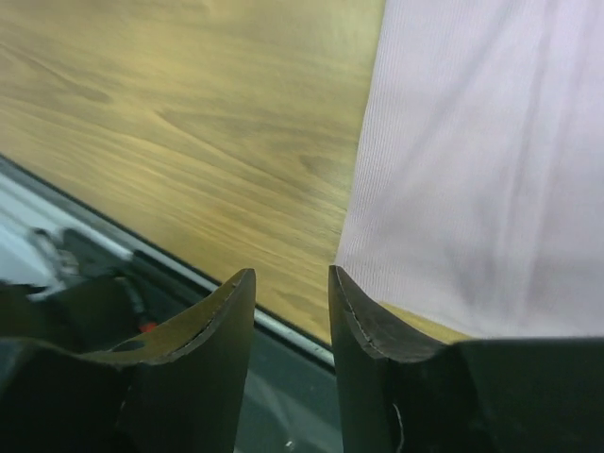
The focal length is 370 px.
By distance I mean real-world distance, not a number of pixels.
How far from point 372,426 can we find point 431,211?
0.150 m

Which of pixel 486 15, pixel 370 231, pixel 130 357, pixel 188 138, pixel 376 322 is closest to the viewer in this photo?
pixel 130 357

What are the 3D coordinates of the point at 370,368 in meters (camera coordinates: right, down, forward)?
(0.011, 0.023, 0.060)

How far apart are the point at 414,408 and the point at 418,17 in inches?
7.22

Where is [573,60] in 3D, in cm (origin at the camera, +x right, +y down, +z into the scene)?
(11.2, -7.0, 15.3)

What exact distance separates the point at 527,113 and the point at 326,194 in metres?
0.109

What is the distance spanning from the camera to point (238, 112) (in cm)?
23.8

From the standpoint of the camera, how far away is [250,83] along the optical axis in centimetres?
22.9

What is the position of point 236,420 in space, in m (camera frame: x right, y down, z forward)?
(-0.020, 0.057, 0.111)

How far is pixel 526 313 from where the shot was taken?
0.612 ft

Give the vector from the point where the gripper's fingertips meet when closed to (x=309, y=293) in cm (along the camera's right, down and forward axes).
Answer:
(0.9, 2.4, 9.8)

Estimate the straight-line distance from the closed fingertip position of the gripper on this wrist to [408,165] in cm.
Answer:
9.3

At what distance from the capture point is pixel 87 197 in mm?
339

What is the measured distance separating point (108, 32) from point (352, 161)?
0.215 m

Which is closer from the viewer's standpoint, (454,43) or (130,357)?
(130,357)

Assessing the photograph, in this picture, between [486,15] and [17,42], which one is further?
[17,42]

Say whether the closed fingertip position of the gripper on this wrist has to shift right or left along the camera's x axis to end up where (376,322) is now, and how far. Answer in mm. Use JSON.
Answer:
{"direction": "right", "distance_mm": 23}

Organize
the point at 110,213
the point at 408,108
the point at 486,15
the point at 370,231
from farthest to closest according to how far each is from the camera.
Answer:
the point at 110,213, the point at 370,231, the point at 408,108, the point at 486,15

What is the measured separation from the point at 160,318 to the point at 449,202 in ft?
0.838

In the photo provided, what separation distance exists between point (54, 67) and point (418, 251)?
33.3 centimetres

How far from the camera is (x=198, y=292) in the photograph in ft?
0.982

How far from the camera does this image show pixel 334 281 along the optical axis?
0.130 m

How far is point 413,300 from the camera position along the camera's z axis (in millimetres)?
213

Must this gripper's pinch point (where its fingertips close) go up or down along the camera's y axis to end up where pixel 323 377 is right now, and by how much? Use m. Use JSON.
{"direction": "down", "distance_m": 0.084}

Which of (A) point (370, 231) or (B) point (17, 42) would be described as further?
(B) point (17, 42)

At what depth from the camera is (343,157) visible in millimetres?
212

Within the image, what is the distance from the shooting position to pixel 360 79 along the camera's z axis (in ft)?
0.646
